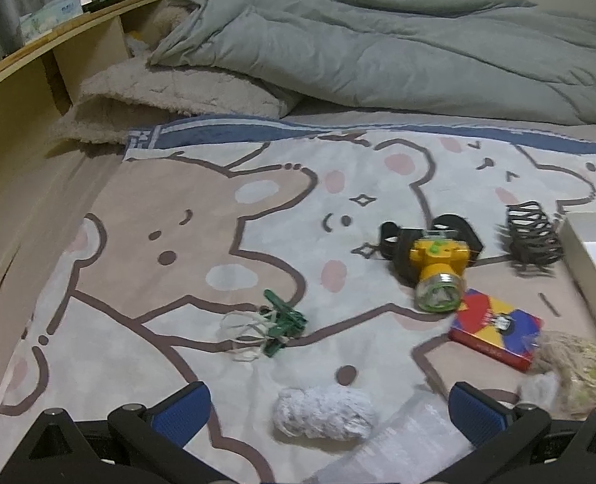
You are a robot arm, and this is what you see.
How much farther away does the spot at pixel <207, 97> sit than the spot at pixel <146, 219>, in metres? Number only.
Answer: 0.136
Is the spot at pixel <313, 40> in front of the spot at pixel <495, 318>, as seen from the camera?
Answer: No
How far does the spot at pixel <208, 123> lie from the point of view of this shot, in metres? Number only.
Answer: 0.625
